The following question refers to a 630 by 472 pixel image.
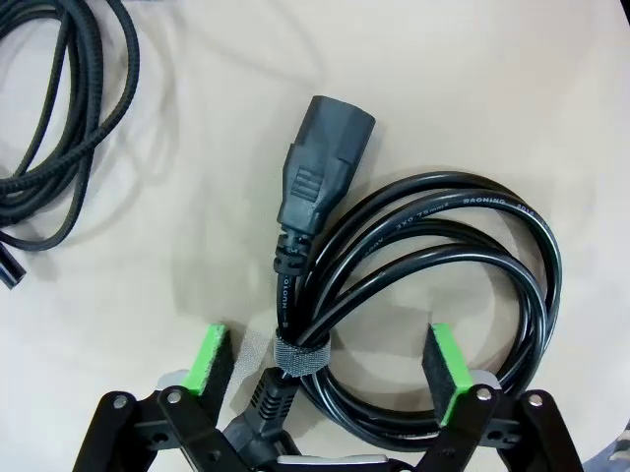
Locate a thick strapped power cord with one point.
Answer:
(463, 204)

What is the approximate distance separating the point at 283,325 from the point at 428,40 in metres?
0.122

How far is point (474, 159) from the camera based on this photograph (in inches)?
5.10

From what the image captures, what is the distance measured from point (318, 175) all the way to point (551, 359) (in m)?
0.156

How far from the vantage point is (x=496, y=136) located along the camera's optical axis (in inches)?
4.99

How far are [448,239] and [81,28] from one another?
17.6cm

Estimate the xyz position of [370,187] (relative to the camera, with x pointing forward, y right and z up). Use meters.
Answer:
(0.132, 0.021, 0.022)

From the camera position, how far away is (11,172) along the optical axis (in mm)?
126

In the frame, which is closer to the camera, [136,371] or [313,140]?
[313,140]

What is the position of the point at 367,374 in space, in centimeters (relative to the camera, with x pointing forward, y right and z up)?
(15.4, 2.3, -5.8)

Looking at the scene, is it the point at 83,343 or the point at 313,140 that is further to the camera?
the point at 83,343

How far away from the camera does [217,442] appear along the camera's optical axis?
0.252 feet

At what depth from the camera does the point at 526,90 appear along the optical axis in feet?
0.398

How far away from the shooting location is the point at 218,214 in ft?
0.441

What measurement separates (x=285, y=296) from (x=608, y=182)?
0.532 feet

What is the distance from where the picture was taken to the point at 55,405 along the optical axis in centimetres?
16.2

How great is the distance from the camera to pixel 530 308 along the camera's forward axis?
142 mm
